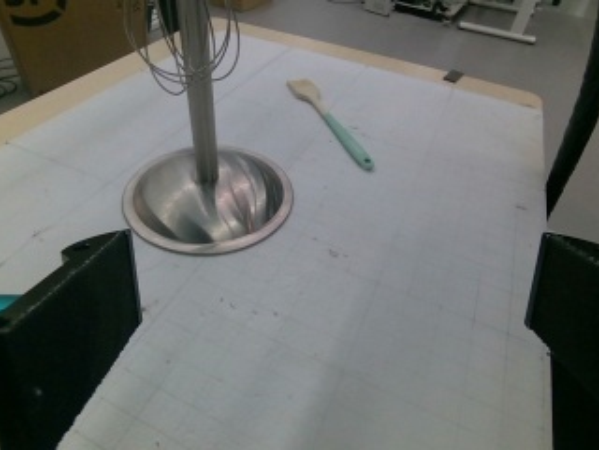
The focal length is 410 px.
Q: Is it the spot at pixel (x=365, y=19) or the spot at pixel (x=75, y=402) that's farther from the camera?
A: the spot at pixel (x=365, y=19)
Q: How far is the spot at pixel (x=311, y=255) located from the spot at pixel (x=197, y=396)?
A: 134 mm
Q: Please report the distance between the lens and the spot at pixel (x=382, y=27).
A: 2851 mm
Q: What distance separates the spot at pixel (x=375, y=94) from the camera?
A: 540 mm
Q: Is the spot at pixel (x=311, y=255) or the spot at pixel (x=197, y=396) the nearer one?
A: the spot at pixel (x=197, y=396)
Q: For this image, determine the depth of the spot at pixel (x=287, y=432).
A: 224 mm
